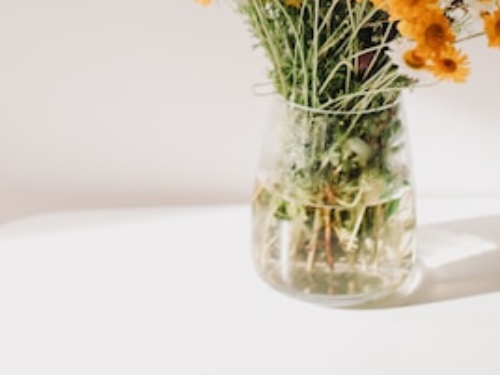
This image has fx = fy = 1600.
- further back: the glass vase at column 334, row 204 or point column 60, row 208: Point column 60, row 208
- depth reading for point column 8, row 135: 1.52 m
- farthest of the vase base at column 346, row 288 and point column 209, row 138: Point column 209, row 138
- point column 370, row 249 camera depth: 1.29 m
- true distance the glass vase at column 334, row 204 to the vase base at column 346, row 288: 0.08 m
